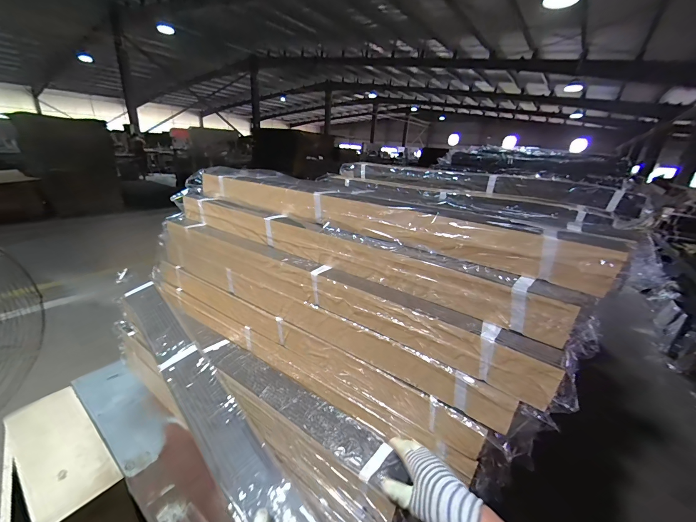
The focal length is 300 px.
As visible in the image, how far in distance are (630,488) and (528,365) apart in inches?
80.15

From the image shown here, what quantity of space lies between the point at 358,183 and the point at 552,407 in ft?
3.415

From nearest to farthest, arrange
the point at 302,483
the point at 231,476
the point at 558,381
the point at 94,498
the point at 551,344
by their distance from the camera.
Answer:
the point at 558,381 < the point at 551,344 < the point at 231,476 < the point at 302,483 < the point at 94,498

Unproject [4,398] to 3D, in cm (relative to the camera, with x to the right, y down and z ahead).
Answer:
(-116.4, 46.5, 100.1)

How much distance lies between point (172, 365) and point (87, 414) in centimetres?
63.1

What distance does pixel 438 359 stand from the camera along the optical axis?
0.464m

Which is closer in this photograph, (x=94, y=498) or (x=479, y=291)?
(x=479, y=291)

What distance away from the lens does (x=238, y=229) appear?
77.6 cm

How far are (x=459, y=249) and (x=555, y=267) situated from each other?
0.138 metres

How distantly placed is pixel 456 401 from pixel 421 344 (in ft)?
0.325

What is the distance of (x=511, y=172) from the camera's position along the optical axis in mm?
1854

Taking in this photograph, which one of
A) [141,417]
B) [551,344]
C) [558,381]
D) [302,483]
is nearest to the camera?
[558,381]

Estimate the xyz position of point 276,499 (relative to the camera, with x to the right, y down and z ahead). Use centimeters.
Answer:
(-10.5, 34.9, 43.3)

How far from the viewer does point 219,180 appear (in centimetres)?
86.0

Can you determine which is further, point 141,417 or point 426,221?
point 141,417

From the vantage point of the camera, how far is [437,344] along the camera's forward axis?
0.459 m

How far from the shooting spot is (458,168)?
210.5 centimetres

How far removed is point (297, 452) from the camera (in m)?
0.590

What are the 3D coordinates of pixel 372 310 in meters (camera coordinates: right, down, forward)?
(0.042, 0.087, 0.516)

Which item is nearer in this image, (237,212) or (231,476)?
(231,476)

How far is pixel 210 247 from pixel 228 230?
70 mm

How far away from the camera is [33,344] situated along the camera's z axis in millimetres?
1062

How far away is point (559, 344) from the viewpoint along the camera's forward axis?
40.2cm
